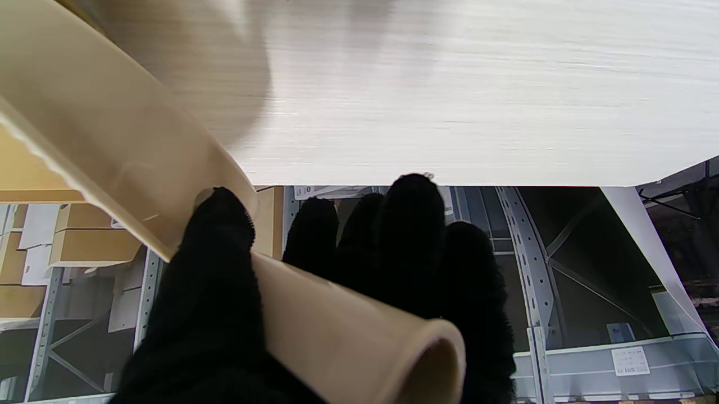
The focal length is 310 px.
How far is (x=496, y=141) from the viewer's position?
276mm

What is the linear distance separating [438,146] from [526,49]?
0.107 metres

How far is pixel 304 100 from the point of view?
0.217 meters

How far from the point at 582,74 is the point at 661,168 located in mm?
241

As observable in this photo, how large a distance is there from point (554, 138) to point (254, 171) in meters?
0.284

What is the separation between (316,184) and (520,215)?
1.083 feet

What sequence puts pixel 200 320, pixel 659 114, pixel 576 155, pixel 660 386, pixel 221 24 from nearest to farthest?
pixel 200 320 → pixel 221 24 → pixel 659 114 → pixel 576 155 → pixel 660 386

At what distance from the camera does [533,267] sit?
1.462 ft

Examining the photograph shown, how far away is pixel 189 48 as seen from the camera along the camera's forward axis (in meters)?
0.171

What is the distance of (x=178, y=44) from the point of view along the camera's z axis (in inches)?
6.65

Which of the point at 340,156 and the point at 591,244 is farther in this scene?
the point at 591,244

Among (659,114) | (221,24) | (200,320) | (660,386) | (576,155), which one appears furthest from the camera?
(660,386)

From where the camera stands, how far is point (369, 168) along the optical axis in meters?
0.312

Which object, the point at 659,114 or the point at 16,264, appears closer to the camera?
the point at 659,114

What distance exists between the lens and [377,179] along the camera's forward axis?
332mm

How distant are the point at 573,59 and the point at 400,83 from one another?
10.9 cm

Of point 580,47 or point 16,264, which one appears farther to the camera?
point 16,264

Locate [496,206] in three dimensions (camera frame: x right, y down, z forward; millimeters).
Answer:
(230, -2, 469)

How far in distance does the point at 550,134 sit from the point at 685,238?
191.4 centimetres

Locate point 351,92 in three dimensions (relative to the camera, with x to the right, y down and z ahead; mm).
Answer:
(3, -80, 211)

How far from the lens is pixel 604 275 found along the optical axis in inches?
17.52

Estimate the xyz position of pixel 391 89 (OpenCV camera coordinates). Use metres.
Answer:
(0.031, -0.081, 0.210)

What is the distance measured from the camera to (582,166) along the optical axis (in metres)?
0.328
